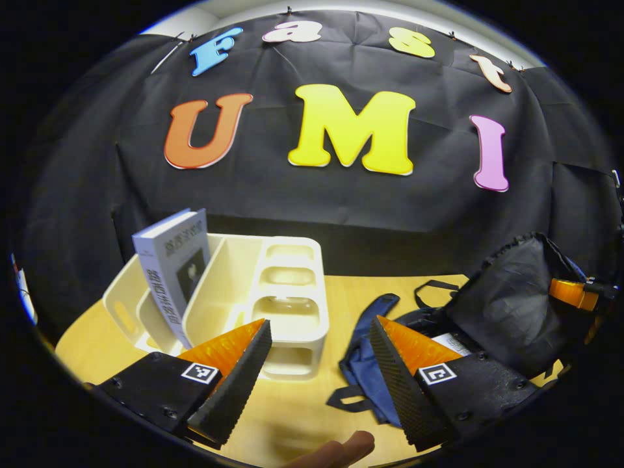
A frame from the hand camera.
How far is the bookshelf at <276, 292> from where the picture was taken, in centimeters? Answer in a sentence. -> Measured from the camera, the bookshelf at <276, 292> is 26.5 centimetres away.
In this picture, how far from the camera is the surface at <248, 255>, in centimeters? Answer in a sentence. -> In camera coordinates, the surface at <248, 255> has a depth of 38.9 centimetres.
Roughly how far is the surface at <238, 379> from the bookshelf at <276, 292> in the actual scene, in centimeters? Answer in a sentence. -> The surface at <238, 379> and the bookshelf at <276, 292> are 20.0 centimetres apart.
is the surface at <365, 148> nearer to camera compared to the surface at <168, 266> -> No.
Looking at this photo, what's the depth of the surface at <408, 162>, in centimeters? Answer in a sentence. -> Seen from the camera, the surface at <408, 162> lies at a depth of 50.7 centimetres.
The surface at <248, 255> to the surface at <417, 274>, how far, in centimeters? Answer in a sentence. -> Between the surface at <248, 255> and the surface at <417, 274>, the distance is 52.7 centimetres.
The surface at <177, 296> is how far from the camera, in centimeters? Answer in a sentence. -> The surface at <177, 296> is at a depth of 23.6 centimetres.
